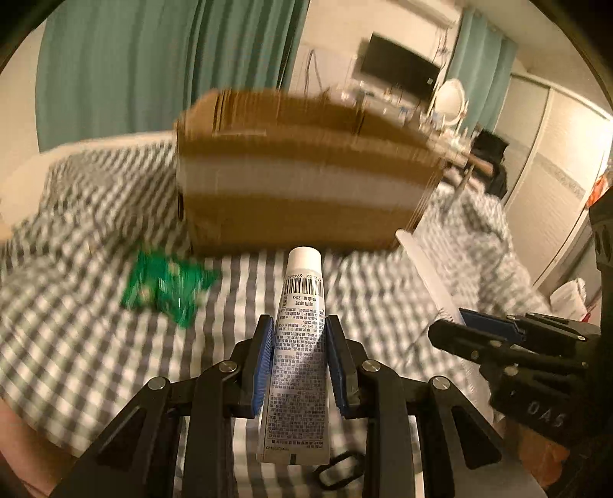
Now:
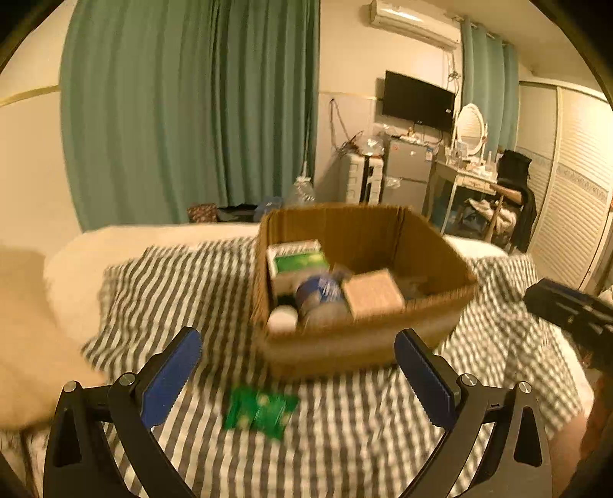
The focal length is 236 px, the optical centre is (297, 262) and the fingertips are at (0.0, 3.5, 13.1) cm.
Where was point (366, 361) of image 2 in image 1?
[308, 230]
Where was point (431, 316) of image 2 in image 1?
[389, 174]
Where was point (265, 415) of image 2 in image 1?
[173, 289]
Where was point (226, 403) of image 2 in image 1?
[131, 275]
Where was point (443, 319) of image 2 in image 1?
[405, 189]
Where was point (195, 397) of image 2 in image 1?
[99, 263]
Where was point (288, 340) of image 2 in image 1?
[207, 149]
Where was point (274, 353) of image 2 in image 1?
[188, 174]
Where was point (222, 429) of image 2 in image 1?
[120, 307]
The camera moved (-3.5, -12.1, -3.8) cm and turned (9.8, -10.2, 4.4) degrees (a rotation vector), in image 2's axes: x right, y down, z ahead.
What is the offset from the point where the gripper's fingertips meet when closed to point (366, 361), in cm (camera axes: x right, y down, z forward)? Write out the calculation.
Match in image 1: (308, 230)
Lens distortion: too large to triangulate
Estimated depth ≈ 26.3 cm
Right of the camera ≈ 8.4 cm
Down from the camera ≈ 12.1 cm
From the fingertips = (right, down, depth) − fingertips = (8.4, 12.1, 26.3) − (0.0, 3.5, 13.1) = (8.4, 8.6, 13.2) cm
Between the fingers? no
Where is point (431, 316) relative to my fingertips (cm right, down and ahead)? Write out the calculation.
Match in image 1: (389, 174)
Lens distortion: too large to triangulate
Estimated depth ≈ 23.4 cm
Right of the camera ≈ 15.4 cm
Down from the camera ≈ 6.2 cm
From the fingertips = (right, down, depth) − fingertips = (15.4, 6.2, 23.4) − (0.0, 3.5, 13.1) = (15.4, 2.7, 10.3) cm
Between the fingers? no
